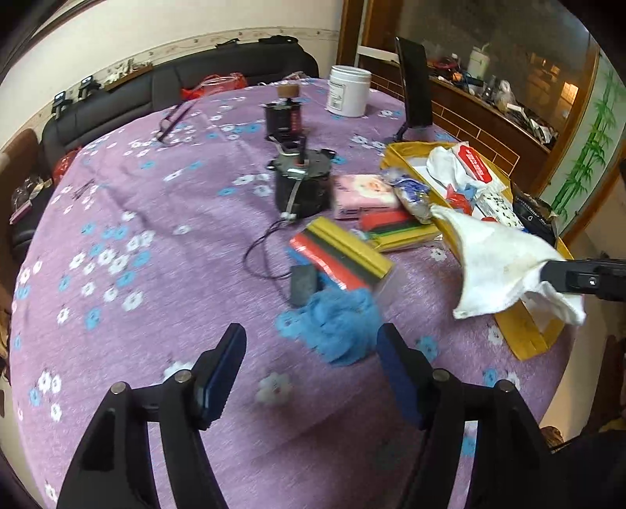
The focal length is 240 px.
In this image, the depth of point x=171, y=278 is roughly 193 mm.
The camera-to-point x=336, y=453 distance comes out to 124 mm.
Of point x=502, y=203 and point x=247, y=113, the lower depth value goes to point x=502, y=203.
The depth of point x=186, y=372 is 74 mm.
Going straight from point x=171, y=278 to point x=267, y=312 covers 96 mm.
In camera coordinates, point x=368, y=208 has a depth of 240 mm.
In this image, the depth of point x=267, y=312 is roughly 184 mm.
